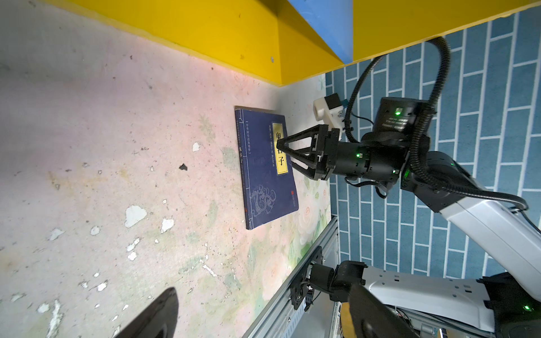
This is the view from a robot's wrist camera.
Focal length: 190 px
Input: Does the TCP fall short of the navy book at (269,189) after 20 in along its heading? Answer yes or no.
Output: no
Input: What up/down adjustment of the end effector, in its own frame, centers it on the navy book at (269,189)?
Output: down by 3.3 in
